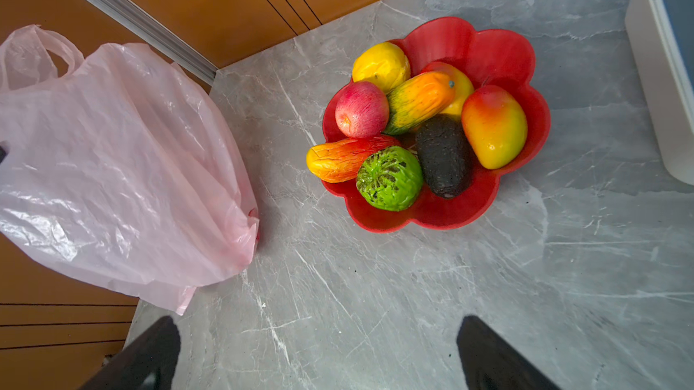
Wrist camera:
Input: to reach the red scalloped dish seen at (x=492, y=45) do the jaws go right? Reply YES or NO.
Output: YES
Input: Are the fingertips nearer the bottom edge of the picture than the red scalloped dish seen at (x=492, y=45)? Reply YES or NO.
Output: YES.
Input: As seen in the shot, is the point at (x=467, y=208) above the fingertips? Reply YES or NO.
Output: YES.
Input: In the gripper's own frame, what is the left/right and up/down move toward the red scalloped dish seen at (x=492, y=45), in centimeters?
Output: The gripper should go 18.8 centimeters right and 6.8 centimeters up.
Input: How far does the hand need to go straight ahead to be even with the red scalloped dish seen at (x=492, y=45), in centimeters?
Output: That'd be 26.2 centimeters.
